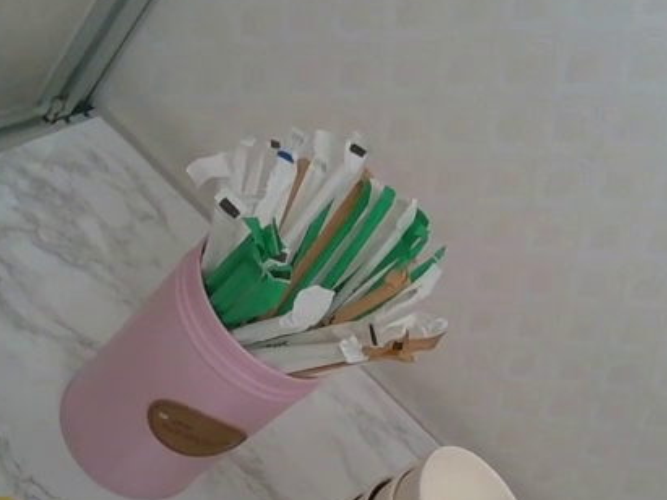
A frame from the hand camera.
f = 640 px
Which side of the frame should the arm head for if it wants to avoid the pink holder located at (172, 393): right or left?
right

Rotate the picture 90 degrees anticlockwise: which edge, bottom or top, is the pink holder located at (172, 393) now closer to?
bottom

